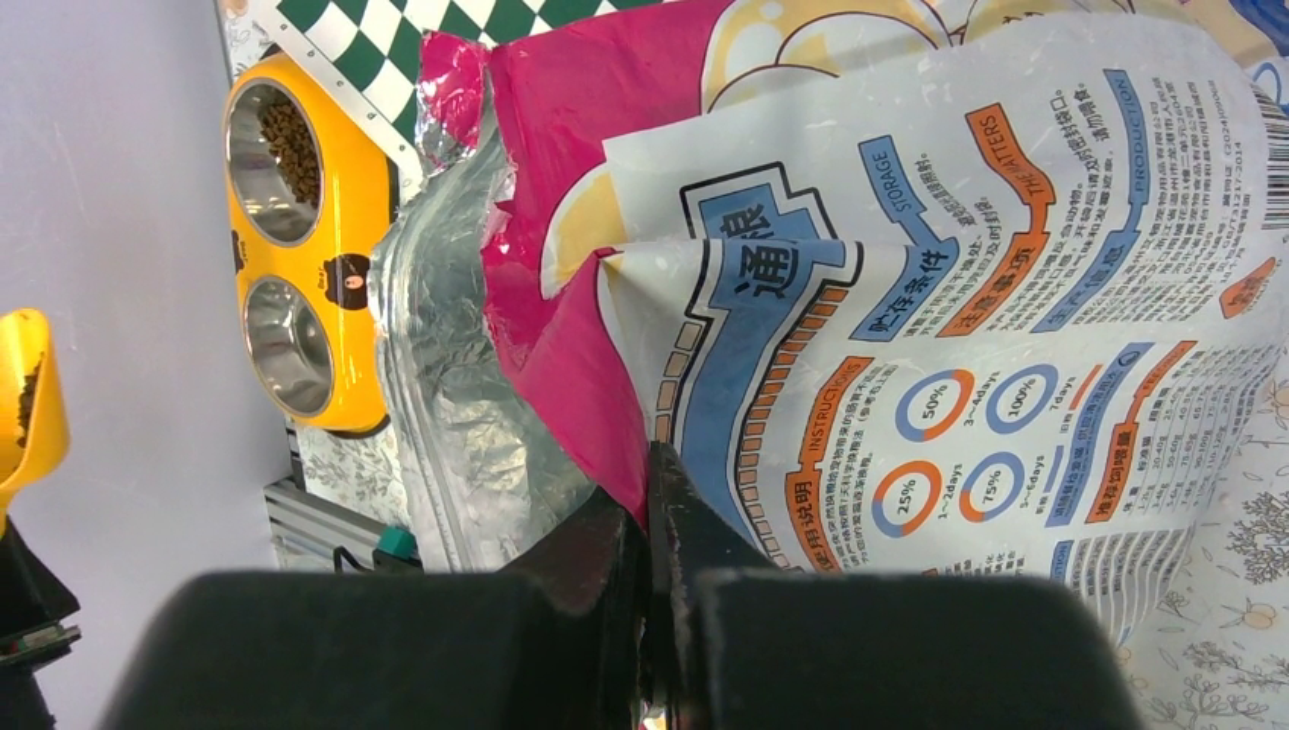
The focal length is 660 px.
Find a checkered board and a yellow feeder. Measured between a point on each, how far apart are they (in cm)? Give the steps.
Checkered board: pixel (351, 38), depth ≈ 53.7 cm
Yellow feeder: pixel (292, 239), depth ≈ 59.4 cm
Difference across the image ≈ 17.3 cm
Depth difference = 59.4 − 53.7 = 5.7 cm
Total distance = √(difference across the image² + depth difference²) = √(17.3² + 5.7²) = 18.2 cm
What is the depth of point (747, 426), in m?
0.17
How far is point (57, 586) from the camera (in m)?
0.45
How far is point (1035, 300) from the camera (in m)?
0.18
